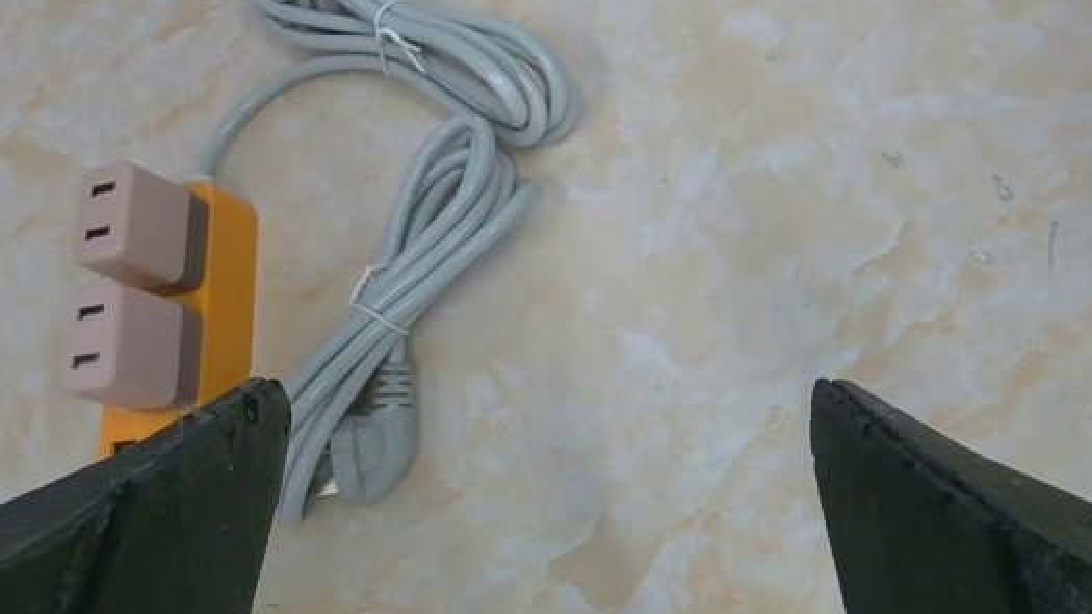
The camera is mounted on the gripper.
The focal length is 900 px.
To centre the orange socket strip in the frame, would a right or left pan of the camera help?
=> left
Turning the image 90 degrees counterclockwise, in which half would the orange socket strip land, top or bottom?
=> bottom
